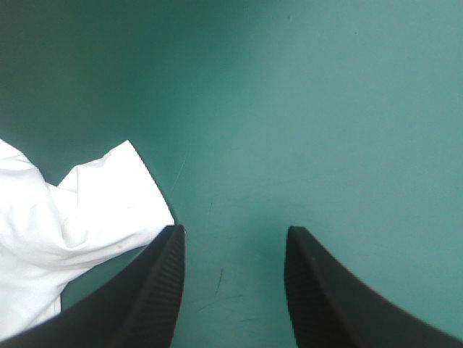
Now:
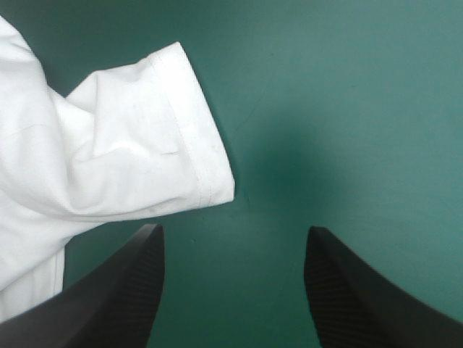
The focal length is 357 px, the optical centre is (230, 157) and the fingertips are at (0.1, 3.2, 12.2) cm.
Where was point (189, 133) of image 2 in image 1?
[139, 193]
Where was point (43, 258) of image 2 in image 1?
[46, 304]
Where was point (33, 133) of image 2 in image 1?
[37, 209]
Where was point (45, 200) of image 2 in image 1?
[48, 247]
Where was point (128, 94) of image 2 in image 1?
[98, 176]
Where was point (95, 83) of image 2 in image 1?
[76, 173]
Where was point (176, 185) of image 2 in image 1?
[133, 226]
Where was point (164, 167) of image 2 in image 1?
[125, 216]
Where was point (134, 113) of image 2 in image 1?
[103, 187]
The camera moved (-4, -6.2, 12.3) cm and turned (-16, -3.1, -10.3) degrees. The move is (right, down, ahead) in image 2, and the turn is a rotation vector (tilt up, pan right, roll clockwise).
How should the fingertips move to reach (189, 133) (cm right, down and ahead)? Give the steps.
In image 1: (139, 193)
Lens distortion: small
Without the rotation = (139, 193) rotated by (16, 3.1, 10.3) degrees = (162, 78)
Disparity in y = 78 - 133 = -55 px
Pixels from centre = 78 - 157 = -79 px
Depth = (focal length * move down - pixels from centre * move ahead) / disparity = (357 * (-6.2) - (-79) * 12.3) / (-55) = (-2213.4 - (-971.7)) / (-55) = -1241.7 / (-55) = 22.6 cm
Right of the camera = (x - centre x) * depth / focal length = (189 - 230) * 22.6 / 357 = -2.6 cm
Down from the camera = (y - centre y) * depth / focal length = (133 - 157) * 22.6 / 357 = -1.5 cm
Offset = (right, down, depth) - fingertips = (-2.6, -1.5, 22.6) - (0.1, 3.2, 12.2) = (-2.7, -4.7, 10.4) cm
Between the fingers? no
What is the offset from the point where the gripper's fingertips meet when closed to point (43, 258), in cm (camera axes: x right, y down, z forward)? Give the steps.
In image 1: (46, 304)
Lens distortion: small
Without the rotation = (46, 304) rotated by (16, 3.1, 10.3) degrees = (67, 165)
Disparity in y = 165 - 258 = -93 px
Pixels from centre = 165 - 157 = 8 px
Depth = (focal length * move down - pixels from centre * move ahead) / disparity = (357 * (-6.2) - 8 * 12.3) / (-93) = (-2213.4 - 98.4) / (-93) = -2311.8 / (-93) = 24.9 cm
Right of the camera ~ -12.9 cm
Down from the camera ~ 7.0 cm
Offset = (right, down, depth) - fingertips = (-12.9, 7.0, 24.9) - (0.1, 3.2, 12.2) = (-13.0, 3.8, 12.7) cm
Between the fingers? no
